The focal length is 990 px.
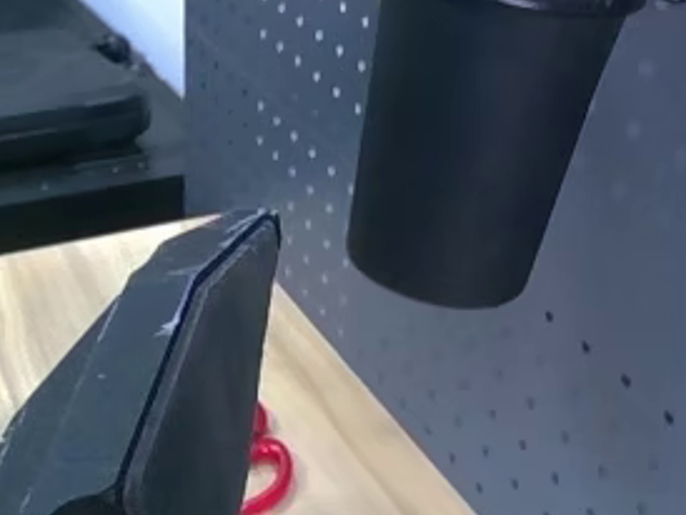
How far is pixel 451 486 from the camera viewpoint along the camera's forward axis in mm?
524

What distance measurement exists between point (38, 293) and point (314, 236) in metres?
0.179

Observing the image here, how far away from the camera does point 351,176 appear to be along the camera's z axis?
55.4 centimetres

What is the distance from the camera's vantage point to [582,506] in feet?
1.402

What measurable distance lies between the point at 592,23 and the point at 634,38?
85 millimetres

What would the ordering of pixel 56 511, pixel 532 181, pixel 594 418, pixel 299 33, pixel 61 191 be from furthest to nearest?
1. pixel 61 191
2. pixel 299 33
3. pixel 594 418
4. pixel 532 181
5. pixel 56 511

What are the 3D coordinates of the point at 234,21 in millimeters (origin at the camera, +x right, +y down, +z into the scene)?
(-70, -156, 659)

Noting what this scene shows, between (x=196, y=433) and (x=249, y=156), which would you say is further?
(x=249, y=156)

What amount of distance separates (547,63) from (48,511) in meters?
0.216

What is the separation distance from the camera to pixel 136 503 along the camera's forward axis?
3.40 inches

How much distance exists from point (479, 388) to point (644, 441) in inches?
4.45

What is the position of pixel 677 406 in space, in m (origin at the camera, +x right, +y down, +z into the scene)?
(0.125, 0.056, 0.362)

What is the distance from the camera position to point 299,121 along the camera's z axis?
1.959ft

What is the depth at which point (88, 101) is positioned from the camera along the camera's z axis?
40.37 inches

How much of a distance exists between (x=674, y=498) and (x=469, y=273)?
0.143m

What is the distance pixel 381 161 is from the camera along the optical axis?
0.301 meters

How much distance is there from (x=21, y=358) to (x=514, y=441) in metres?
0.292

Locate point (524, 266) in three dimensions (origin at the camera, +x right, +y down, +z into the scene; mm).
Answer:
(58, 3, 310)

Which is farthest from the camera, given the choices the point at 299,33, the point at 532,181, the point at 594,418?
the point at 299,33

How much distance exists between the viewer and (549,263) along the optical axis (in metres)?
0.415

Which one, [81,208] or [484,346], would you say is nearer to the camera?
[484,346]

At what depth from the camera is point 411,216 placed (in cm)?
29.8

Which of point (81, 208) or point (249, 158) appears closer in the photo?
point (249, 158)
